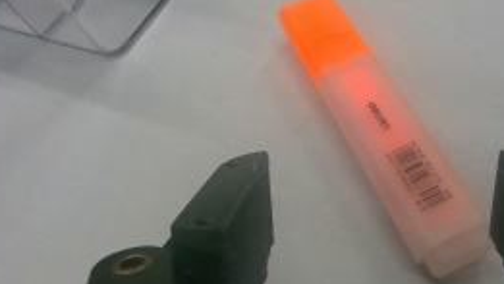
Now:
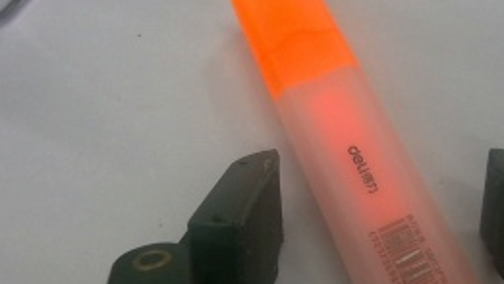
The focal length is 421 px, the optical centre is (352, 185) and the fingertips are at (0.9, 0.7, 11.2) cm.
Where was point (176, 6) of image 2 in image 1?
[241, 31]
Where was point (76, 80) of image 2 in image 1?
[173, 85]
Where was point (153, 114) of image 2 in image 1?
[228, 103]
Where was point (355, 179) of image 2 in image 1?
[374, 122]
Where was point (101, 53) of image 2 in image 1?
[190, 66]
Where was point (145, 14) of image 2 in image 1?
[219, 38]
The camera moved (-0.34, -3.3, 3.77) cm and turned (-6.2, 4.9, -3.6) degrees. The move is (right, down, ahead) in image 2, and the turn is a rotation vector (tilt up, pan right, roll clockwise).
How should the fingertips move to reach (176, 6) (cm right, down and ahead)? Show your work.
Match in image 1: (241, 31)
Lens distortion: small
Corrected for the turn = (241, 31) rotated by (6.2, -4.9, 3.6) degrees = (207, -37)
Parallax in y = -37 − 6 = -43 px
Pixels from centre = -37 − 185 = -222 px
Depth = (focal length × move down − pixels from centre × move ahead) / parallax = (421 × (-3.3) − (-222) × 3.77) / (-43) = (-1389.3 − (-836.94)) / (-43) = -552.36 / (-43) = 12.8 cm
Right of the camera = (x − centre x) × depth / focal length = (176 − 352) × 12.8 / 421 = -5.4 cm
Down from the camera = (y − centre y) × depth / focal length = (6 − 185) × 12.8 / 421 = -5.4 cm
From the fingertips = (right, down, depth) − fingertips = (-5.4, -5.4, 12.8) − (0.9, 0.7, 11.2) = (-6.3, -6.1, 1.6) cm
Would the fingertips close on that exact spot? no
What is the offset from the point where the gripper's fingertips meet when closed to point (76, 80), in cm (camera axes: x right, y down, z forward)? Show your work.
Match in image 1: (173, 85)
Lens distortion: small
Corrected for the turn = (173, 85) rotated by (6.2, -4.9, 3.6) degrees = (130, 17)
Parallax in y = 17 − 80 = -63 px
Pixels from centre = 17 − 185 = -168 px
Depth = (focal length × move down − pixels from centre × move ahead) / parallax = (421 × (-3.3) − (-168) × 3.77) / (-63) = (-1389.3 − (-633.36)) / (-63) = -755.94 / (-63) = 12.0 cm
Right of the camera = (x − centre x) × depth / focal length = (76 − 352) × 12.0 / 421 = -7.9 cm
Down from the camera = (y − centre y) × depth / focal length = (80 − 185) × 12.0 / 421 = -3.0 cm
From the fingertips = (right, down, depth) − fingertips = (-7.9, -3.0, 12.0) − (0.9, 0.7, 11.2) = (-8.8, -3.7, 0.8) cm
Would the fingertips close on that exact spot? no
